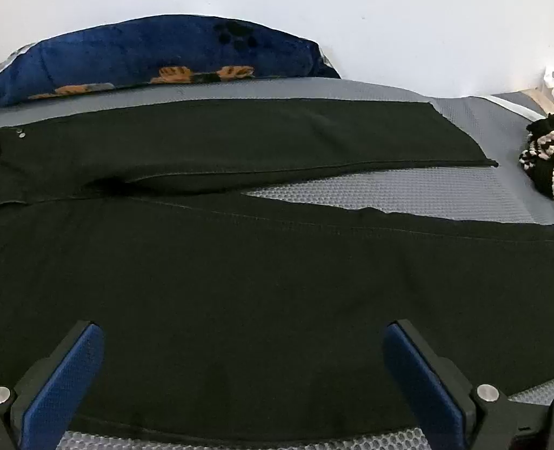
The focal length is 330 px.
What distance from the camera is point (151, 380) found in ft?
0.569

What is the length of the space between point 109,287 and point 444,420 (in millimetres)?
222

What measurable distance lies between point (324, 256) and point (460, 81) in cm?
65.7

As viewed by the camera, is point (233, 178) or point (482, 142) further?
point (482, 142)

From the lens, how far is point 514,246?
0.951 ft

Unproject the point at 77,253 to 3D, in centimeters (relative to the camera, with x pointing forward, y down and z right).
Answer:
(23.3, 2.4, -16.1)

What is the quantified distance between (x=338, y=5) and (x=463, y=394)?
0.649 m

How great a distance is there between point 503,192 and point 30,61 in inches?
30.26

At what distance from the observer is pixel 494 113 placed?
0.603 meters

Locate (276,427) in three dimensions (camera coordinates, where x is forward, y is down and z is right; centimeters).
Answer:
(16.3, 11.4, 0.2)

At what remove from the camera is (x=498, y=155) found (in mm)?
542

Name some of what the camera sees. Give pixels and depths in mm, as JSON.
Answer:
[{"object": "blue floral blanket", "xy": [138, 59], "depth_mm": 456}]

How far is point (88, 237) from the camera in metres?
0.246

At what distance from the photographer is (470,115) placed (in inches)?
24.00

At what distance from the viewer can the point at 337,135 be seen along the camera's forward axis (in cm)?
40.7

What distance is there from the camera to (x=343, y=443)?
0.516 ft

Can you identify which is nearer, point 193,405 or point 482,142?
point 193,405
